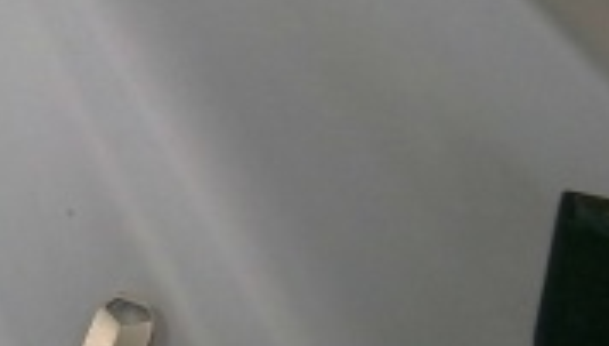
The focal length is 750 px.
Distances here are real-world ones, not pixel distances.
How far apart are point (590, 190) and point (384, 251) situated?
4.5 cm

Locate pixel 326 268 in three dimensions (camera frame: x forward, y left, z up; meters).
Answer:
(0.157, -0.004, -0.020)

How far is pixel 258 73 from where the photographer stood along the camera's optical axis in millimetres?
176

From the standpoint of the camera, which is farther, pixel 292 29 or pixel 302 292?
pixel 292 29

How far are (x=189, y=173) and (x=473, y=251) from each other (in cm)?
6.1

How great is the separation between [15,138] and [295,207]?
66 millimetres

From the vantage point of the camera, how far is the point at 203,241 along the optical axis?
0.157 metres

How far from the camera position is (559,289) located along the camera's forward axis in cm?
9.7

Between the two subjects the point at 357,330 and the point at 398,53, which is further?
the point at 398,53

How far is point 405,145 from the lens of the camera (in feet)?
0.560

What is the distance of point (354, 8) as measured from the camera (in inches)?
7.31

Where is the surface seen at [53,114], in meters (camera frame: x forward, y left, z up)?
(0.167, 0.059, 0.014)

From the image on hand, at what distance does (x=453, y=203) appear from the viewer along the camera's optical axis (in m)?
0.165

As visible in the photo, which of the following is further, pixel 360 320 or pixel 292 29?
pixel 292 29

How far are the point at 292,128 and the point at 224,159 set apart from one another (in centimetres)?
1.7

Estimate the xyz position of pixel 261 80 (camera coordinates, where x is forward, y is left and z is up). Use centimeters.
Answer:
(17.5, 1.0, 2.2)

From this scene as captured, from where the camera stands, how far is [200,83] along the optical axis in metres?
0.173

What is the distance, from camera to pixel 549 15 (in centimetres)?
18.8

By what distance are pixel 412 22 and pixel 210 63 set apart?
49 millimetres

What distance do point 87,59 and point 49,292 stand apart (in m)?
0.058

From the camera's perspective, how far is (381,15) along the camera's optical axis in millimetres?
185
